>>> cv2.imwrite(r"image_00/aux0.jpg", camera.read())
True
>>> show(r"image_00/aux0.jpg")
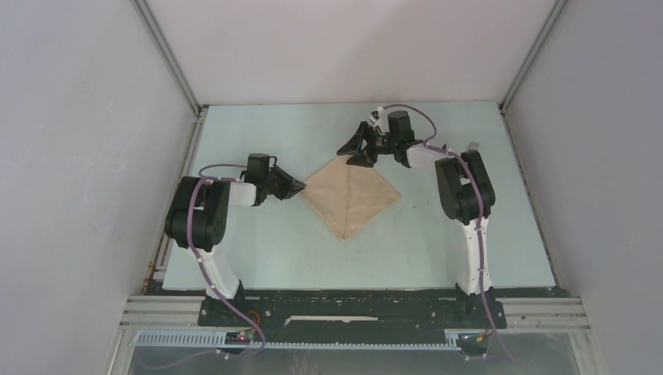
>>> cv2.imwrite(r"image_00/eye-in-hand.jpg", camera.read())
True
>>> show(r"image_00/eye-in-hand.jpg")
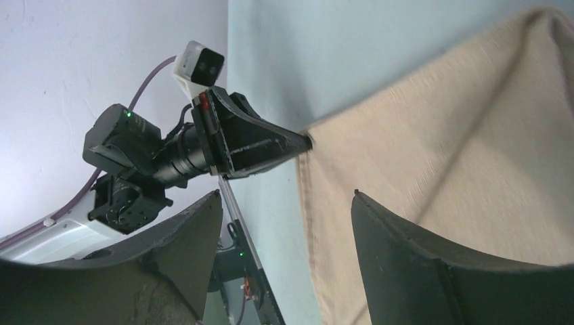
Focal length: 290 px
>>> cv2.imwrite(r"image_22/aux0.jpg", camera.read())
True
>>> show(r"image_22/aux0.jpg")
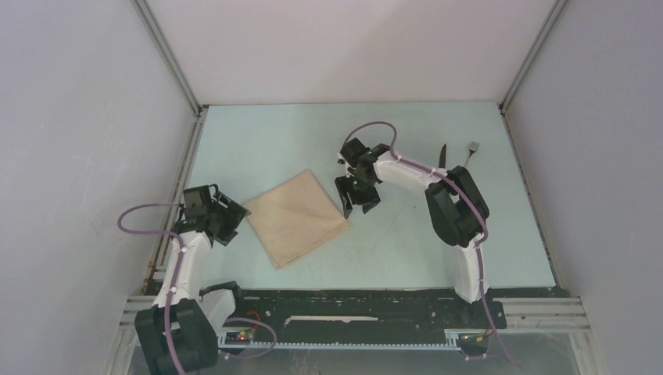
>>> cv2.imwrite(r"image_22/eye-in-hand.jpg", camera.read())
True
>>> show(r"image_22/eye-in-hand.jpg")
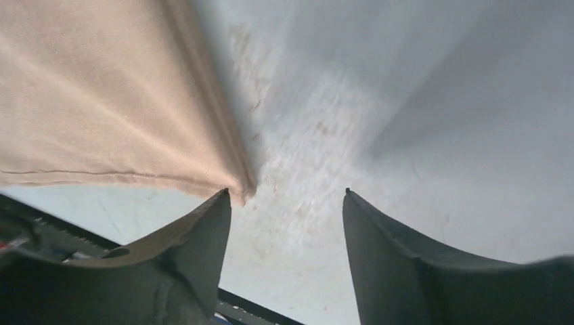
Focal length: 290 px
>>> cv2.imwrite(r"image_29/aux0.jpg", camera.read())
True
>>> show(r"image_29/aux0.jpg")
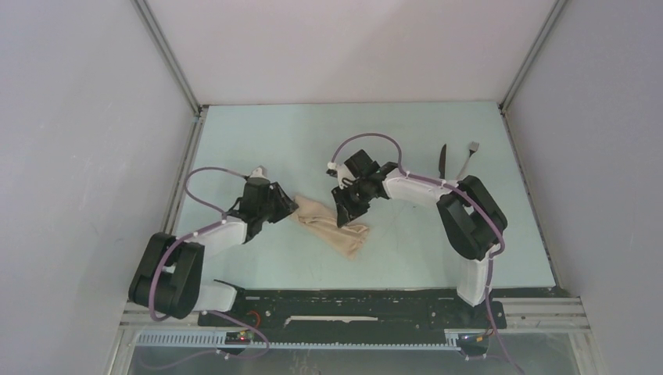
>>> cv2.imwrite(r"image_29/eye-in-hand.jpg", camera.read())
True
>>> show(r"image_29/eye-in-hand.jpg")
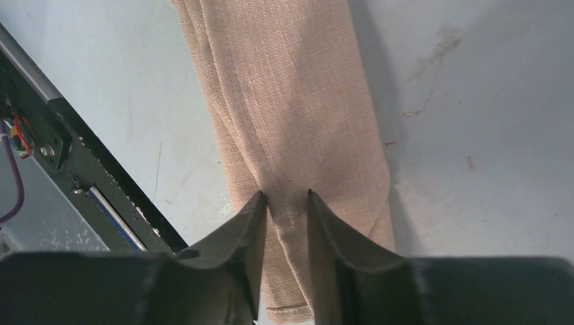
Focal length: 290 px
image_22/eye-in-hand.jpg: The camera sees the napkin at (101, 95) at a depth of 16.8 cm.
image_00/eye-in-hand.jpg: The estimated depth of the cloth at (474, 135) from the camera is 14.4 cm.
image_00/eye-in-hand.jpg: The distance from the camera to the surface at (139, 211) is 36.4 cm.
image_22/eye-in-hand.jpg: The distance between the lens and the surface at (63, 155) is 21.7 cm.
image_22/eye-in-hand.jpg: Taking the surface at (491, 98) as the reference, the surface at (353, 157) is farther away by 3.6 cm.
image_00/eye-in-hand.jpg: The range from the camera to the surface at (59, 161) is 65.7 cm.
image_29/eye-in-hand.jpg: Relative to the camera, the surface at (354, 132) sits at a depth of 14.2 cm.
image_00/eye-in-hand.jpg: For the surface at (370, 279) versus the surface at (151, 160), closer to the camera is the surface at (370, 279).
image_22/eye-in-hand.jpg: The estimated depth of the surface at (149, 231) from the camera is 26.4 cm.
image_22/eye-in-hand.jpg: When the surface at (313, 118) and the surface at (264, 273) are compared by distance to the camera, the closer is the surface at (313, 118).
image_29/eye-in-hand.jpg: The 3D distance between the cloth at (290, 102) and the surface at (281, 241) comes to 7.3 cm.
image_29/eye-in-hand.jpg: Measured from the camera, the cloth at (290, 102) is 14.0 cm away.
